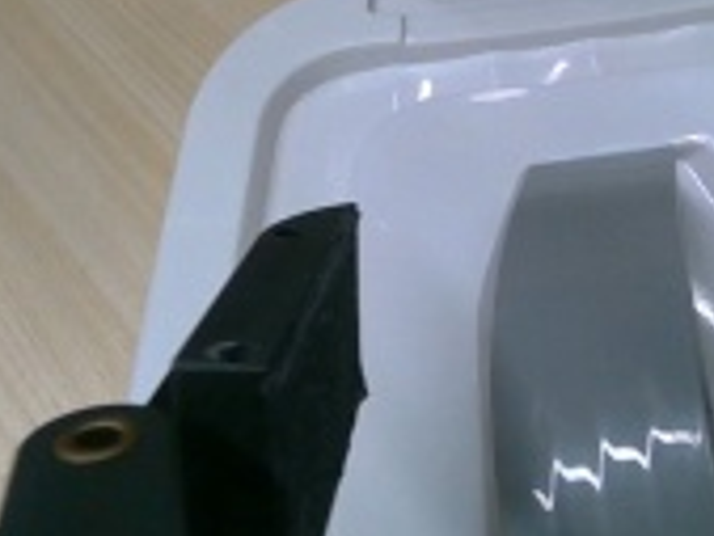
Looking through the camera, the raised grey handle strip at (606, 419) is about 0.106 meters away.
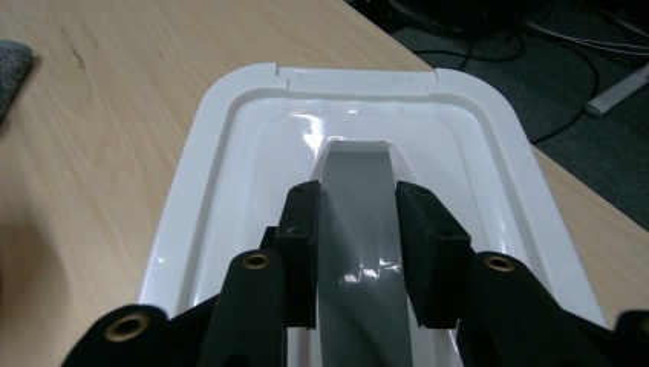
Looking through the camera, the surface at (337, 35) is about 0.430 meters away.
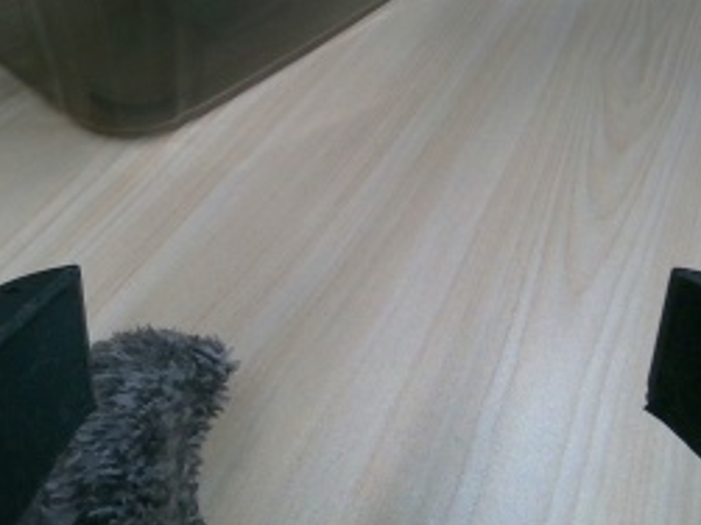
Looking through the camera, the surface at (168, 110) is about 0.202 meters away.
